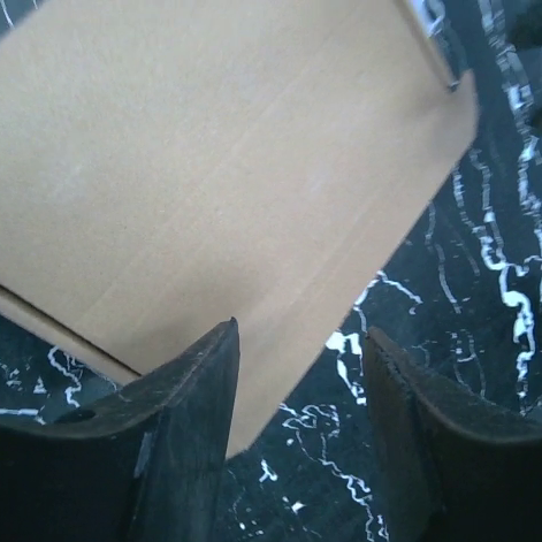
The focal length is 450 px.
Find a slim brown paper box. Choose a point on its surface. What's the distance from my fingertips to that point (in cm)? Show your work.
Where the fingertips would meet: at (298, 336), depth ≈ 14.9 cm
Slim brown paper box: at (169, 167), depth ≈ 15.9 cm
Forward = object depth - fingertip depth = 15.9 - 14.9 = 1.0 cm
Right of the fingertips ≈ -4.5 cm
Down from the fingertips ≈ -5.8 cm
Distance = √(forward² + right² + down²) = √(1.0² + (-4.5)² + (-5.8)²) = 7.4 cm
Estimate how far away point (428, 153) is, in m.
0.222
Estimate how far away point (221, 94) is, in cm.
16.4
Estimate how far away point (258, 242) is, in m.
0.181
